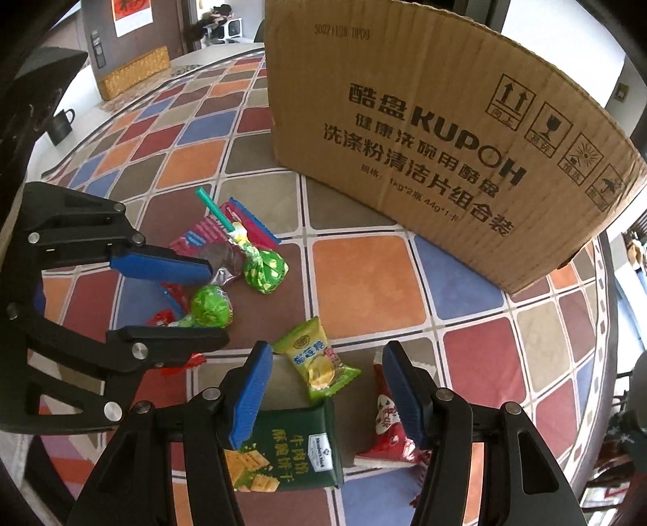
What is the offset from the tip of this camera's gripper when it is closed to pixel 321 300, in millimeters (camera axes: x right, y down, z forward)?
(-5, -24, 22)

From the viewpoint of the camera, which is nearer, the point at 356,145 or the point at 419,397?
the point at 419,397

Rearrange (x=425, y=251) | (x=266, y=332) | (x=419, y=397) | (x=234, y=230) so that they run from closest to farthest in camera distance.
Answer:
(x=419, y=397) → (x=234, y=230) → (x=266, y=332) → (x=425, y=251)

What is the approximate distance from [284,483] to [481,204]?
0.603 feet

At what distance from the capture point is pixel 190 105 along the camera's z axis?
28.0cm

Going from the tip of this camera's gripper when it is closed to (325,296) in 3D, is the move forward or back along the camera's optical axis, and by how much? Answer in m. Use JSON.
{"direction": "forward", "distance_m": 0.023}

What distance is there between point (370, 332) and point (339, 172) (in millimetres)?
113

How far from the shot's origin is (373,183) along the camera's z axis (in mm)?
159

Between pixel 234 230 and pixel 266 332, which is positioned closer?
pixel 234 230

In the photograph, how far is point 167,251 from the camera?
0.112 metres

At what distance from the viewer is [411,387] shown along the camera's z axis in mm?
81

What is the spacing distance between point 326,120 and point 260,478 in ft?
0.680

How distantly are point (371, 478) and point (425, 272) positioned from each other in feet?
0.449

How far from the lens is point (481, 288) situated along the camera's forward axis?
16.1 centimetres

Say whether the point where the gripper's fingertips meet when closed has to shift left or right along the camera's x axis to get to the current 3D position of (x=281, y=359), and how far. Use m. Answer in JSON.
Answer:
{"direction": "left", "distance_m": 0.026}

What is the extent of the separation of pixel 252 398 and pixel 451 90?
15.6 centimetres

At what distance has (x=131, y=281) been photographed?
0.147m

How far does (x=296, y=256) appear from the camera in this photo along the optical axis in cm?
16.3

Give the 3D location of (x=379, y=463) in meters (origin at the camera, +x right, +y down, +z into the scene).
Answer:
(0.028, 0.099, 0.106)

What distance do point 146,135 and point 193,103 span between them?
0.096 meters

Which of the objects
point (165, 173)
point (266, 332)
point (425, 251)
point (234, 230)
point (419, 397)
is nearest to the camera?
point (419, 397)

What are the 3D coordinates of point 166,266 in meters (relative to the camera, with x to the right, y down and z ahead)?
(-0.083, -0.007, 0.109)

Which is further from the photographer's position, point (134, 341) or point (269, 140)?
point (269, 140)

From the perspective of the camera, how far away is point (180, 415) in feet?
0.213

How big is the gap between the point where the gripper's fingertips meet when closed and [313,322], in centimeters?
1.6

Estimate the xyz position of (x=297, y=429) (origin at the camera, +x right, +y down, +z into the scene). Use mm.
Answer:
(-15, 74, 106)

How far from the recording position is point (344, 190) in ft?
0.599
